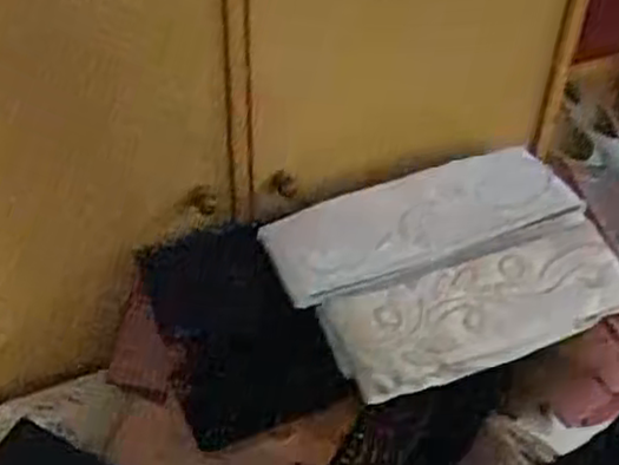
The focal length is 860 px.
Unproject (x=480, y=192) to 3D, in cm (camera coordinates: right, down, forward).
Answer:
(16.0, -3.7, 81.6)

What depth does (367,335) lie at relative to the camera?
0.724 metres

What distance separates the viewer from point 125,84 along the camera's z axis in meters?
0.712

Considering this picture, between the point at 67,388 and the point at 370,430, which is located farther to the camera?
the point at 67,388

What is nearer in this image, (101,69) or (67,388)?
(101,69)

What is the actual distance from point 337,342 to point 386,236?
11.1cm

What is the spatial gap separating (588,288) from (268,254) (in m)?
0.280

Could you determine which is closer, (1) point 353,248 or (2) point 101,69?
(2) point 101,69

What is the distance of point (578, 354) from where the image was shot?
29.76 inches

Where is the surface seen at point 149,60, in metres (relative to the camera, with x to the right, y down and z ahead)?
(-0.127, -0.136, 0.681)

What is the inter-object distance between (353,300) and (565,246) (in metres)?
0.204

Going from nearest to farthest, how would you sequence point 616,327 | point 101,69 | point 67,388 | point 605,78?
point 101,69 → point 616,327 → point 67,388 → point 605,78

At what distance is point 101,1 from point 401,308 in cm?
35.0

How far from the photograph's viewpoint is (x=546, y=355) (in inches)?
29.66

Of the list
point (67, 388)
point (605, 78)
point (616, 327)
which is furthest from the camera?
point (605, 78)

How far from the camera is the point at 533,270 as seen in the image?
30.24 inches

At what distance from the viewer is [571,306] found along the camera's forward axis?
2.454 ft

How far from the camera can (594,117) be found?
49.61 inches

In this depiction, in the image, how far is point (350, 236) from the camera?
30.41 inches

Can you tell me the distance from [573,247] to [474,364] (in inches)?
5.86

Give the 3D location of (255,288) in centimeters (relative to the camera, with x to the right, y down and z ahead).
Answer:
(-4.7, 4.8, 74.4)

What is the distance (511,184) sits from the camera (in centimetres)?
82.8

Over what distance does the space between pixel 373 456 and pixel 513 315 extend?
167 mm
